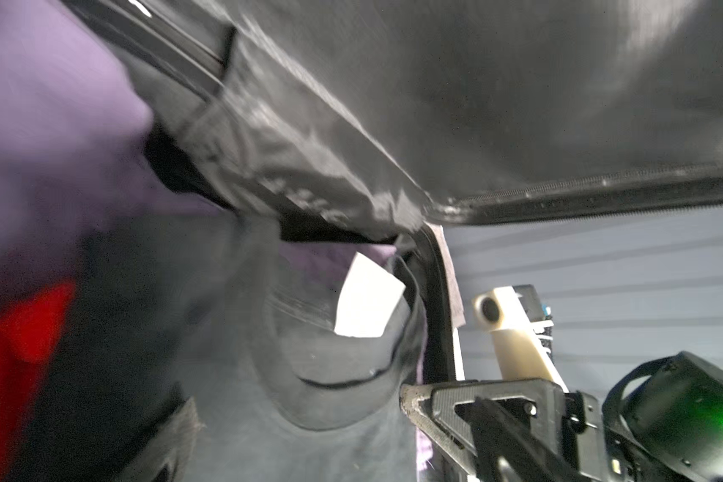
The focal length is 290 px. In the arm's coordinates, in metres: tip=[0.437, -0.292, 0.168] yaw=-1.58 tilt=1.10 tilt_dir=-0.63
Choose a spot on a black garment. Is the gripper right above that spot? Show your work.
Black garment: at (170, 335)
Where the gripper would land: (243, 405)
Gap right in the picture ≈ -0.037 m
Gap up in the picture ≈ 0.026 m
Picture right, in the arm's axes = (cos(yaw), sin(yaw)) = (cos(-1.58), sin(-1.58)) = (-0.009, -1.000)
Picture up, in the arm's axes = (-sin(yaw), cos(yaw)) = (1.000, -0.009)
Move = gap right × picture right + gap up × picture up = -0.037 × (-0.009, -1.000) + 0.026 × (1.000, -0.009) = (0.026, 0.037) m
Target = tip + move = (0.437, -0.292) + (0.026, 0.037) = (0.463, -0.255) m
Length of the move = √(0.026² + 0.037²) = 0.045 m
Lined up (within 0.02 m)? 0.045 ≥ 0.02, so no
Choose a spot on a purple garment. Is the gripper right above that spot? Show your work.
Purple garment: at (38, 117)
Where the gripper would land: (243, 405)
Gap right in the picture ≈ -0.086 m
Gap up in the picture ≈ 0.073 m
Picture right, in the arm's axes = (cos(yaw), sin(yaw)) = (cos(-1.58), sin(-1.58)) = (-0.009, -1.000)
Picture up, in the arm's axes = (-sin(yaw), cos(yaw)) = (1.000, -0.009)
Move = gap right × picture right + gap up × picture up = -0.086 × (-0.009, -1.000) + 0.073 × (1.000, -0.009) = (0.074, 0.085) m
Target = tip + move = (0.437, -0.292) + (0.074, 0.085) = (0.511, -0.207) m
Length of the move = √(0.074² + 0.085²) = 0.113 m
Lined up (within 0.02 m)? 0.113 ≥ 0.02, so no
